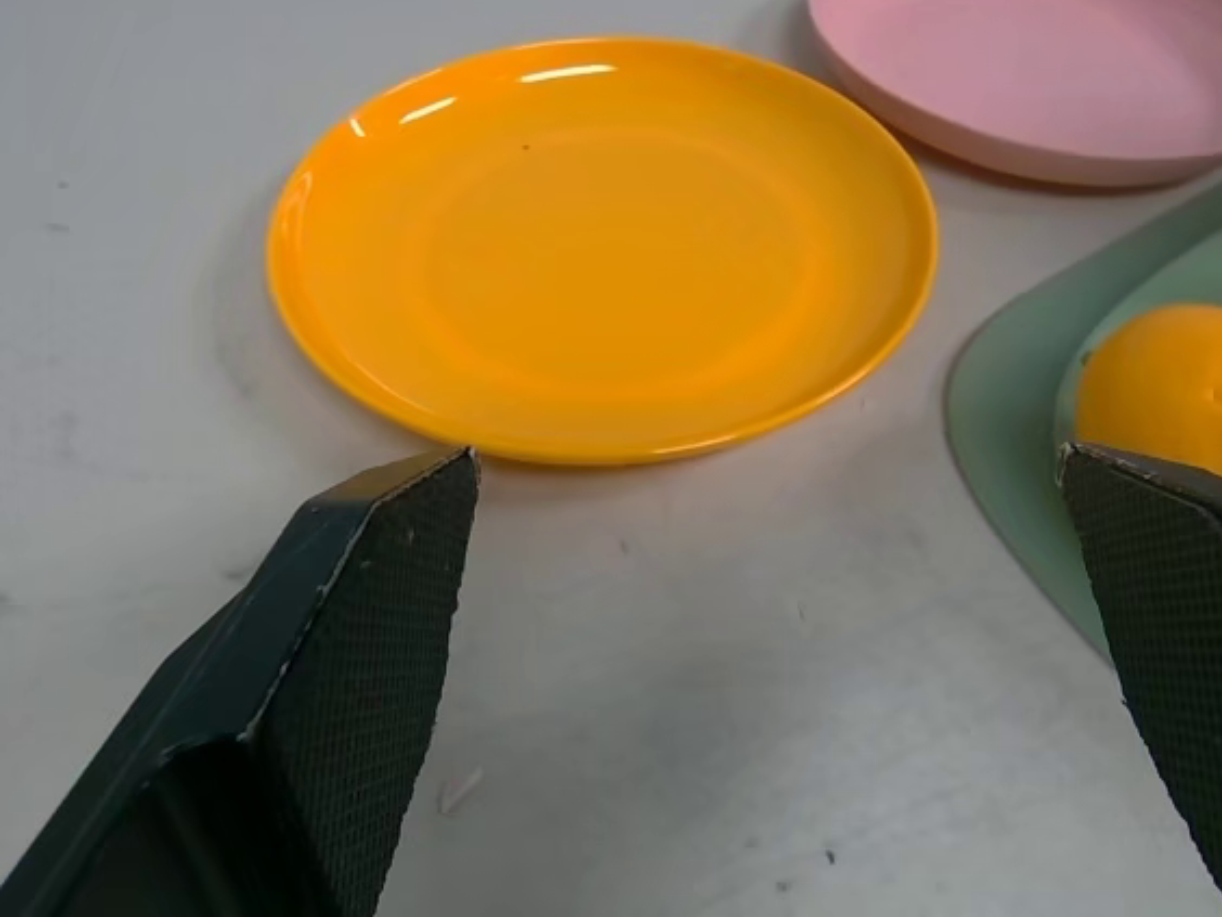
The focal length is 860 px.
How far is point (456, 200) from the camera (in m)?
0.277
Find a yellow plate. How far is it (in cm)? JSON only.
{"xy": [586, 250], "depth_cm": 26.6}
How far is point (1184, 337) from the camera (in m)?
0.182
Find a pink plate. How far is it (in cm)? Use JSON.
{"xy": [1062, 55], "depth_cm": 34.4}
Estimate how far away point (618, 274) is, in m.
0.260
